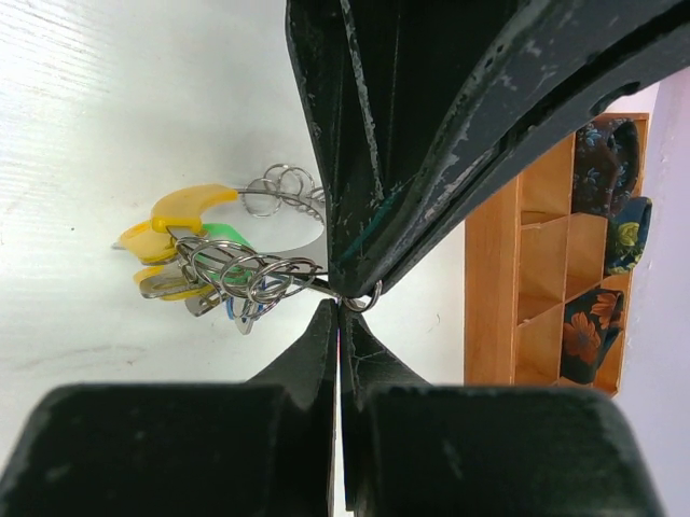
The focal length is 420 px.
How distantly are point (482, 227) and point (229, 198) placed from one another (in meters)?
0.22

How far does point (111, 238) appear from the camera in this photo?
198 millimetres

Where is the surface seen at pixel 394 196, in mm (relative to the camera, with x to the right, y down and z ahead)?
(11, -14, 93)

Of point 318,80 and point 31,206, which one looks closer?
point 318,80

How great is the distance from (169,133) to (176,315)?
0.307 feet

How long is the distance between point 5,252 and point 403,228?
0.17 m

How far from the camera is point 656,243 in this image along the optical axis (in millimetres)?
584

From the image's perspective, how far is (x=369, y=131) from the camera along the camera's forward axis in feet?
0.31

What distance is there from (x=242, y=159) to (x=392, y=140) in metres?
0.16

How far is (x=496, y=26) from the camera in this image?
0.208 feet

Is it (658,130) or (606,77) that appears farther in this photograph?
(658,130)

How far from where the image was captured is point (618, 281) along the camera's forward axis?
0.49 meters

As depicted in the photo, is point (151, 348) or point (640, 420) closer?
point (151, 348)

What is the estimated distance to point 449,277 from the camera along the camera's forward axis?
36.0 centimetres

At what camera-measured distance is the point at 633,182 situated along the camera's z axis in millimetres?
391

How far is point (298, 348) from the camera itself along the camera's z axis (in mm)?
98

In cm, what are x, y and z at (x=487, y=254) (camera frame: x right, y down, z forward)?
(11.9, -0.4, 34.9)
